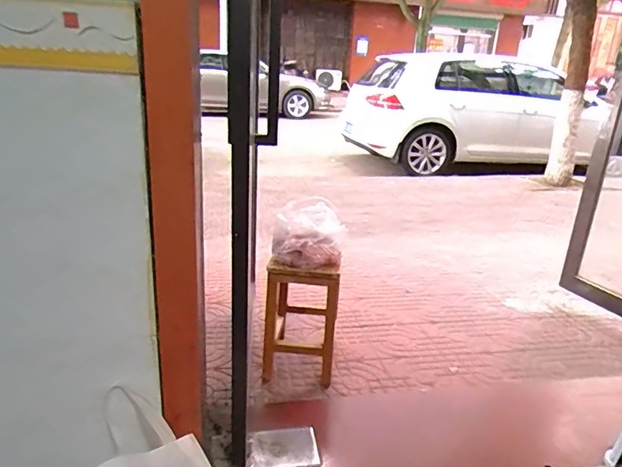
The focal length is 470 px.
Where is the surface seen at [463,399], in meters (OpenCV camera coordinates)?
(0.425, 0.463, 1.299)

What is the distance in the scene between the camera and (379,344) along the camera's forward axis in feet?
5.522

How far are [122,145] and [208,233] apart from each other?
181.4 centimetres

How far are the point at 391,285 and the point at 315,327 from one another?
1.759ft

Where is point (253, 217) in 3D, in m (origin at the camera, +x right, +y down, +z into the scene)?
(-0.223, -0.062, 1.804)

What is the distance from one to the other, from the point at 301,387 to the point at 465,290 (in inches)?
41.33

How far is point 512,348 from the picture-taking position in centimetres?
167.3

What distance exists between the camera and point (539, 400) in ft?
4.603

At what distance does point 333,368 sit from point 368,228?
5.153 feet

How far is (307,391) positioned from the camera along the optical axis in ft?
4.520

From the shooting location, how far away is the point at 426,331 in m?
1.775

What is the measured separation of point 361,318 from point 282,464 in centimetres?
79.6

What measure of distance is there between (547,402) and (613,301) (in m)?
0.729

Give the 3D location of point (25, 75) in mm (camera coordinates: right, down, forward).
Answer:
(-371, -206, 606)

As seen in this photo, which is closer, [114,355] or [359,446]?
[114,355]

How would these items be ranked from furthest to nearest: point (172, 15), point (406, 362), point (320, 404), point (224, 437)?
point (406, 362), point (320, 404), point (224, 437), point (172, 15)

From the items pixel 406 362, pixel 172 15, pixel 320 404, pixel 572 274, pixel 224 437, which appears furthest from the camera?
pixel 572 274

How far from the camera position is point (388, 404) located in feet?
4.221

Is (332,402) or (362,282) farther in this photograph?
(362,282)

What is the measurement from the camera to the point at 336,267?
136.0 cm

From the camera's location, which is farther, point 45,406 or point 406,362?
point 406,362

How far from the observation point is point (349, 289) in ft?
6.603

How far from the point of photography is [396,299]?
6.596ft
